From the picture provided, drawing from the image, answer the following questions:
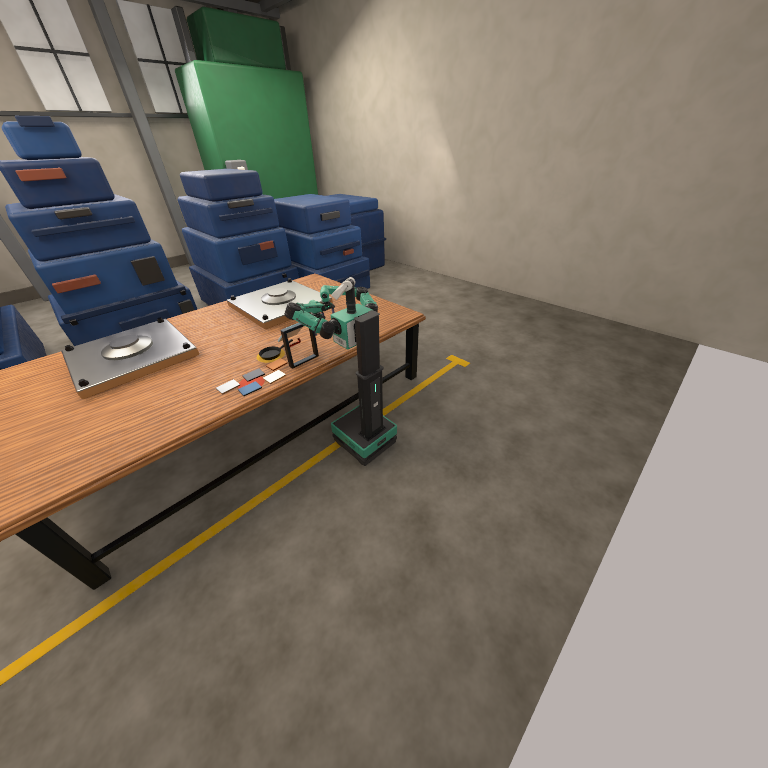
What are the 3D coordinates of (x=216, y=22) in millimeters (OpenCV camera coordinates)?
(-2746, -5927, 5279)

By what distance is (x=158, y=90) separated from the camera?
5.936m

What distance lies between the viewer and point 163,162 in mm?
6462

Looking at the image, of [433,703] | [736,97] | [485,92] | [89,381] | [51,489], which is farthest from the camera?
[485,92]

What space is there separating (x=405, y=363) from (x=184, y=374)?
6.906 feet

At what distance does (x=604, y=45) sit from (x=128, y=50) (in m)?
7.401

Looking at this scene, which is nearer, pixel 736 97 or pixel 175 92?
pixel 736 97

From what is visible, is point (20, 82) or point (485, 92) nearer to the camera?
point (485, 92)

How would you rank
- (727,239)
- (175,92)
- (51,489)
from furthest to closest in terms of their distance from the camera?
1. (175,92)
2. (727,239)
3. (51,489)

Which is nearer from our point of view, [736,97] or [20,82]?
[736,97]

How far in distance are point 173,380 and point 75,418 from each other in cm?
60.0

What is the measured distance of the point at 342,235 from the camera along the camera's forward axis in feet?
16.961

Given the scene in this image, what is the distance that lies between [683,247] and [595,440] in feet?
9.405

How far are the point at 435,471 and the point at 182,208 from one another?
5.163 m

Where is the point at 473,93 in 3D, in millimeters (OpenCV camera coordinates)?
(1297, -4210, 4666)

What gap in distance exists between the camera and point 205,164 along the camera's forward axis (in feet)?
21.403

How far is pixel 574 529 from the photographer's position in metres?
2.244

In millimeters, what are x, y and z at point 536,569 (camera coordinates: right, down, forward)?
(969, 1178, 2045)

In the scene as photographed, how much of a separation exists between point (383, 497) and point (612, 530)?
1614 millimetres

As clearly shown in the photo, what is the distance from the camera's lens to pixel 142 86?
229.77 inches

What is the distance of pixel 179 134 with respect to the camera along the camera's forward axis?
6457mm

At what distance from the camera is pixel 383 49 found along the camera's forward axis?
5301 mm

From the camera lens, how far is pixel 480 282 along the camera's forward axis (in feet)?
19.458
